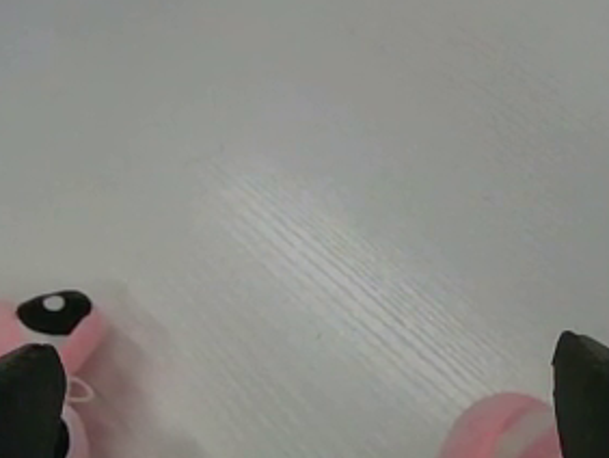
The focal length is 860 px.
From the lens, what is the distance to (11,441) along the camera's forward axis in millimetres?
126

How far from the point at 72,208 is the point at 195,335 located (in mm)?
101

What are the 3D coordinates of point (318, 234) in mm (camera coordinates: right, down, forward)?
(7, 3, 387)

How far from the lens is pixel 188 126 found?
0.431m

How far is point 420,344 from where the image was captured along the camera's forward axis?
0.353m

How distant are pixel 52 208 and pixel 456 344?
0.711 feet

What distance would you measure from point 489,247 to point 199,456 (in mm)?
152

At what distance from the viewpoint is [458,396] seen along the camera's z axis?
0.341 m

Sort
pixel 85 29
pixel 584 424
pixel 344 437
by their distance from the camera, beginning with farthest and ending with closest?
pixel 85 29
pixel 344 437
pixel 584 424

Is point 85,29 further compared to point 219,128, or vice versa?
point 85,29

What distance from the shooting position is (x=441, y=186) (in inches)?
14.87

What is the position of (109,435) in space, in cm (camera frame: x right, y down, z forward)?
(-8.6, 9.2, 38.0)

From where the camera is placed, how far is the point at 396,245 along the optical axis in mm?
373

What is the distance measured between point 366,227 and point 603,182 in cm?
10.4

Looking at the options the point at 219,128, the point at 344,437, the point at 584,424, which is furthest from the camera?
the point at 219,128

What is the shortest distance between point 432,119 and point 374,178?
1.51 inches

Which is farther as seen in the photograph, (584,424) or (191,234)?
(191,234)

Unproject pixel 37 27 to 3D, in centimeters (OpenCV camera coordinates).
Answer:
(-15.0, -11.4, 48.8)

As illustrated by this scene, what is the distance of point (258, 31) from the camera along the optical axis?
1.446 ft

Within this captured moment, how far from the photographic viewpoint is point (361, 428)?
347mm

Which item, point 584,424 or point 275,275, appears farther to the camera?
point 275,275

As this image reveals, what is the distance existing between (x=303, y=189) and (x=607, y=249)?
0.453 ft

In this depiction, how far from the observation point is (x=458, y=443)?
279 millimetres
